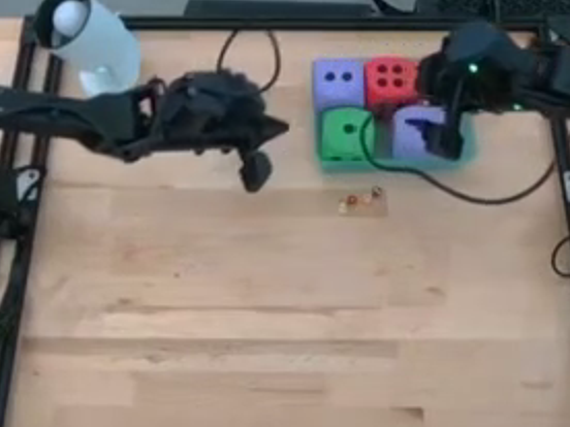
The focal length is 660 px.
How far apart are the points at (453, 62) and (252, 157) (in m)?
0.283
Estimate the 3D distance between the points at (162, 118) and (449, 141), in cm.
36.8
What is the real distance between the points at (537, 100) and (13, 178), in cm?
71.1
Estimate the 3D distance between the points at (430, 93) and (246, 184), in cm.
26.5
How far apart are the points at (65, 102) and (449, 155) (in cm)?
48.2
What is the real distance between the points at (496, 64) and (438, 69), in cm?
8.9
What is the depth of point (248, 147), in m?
0.897
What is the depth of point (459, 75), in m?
0.828
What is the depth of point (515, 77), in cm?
75.2
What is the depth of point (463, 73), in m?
0.830
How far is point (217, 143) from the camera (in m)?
0.875
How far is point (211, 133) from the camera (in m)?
0.855
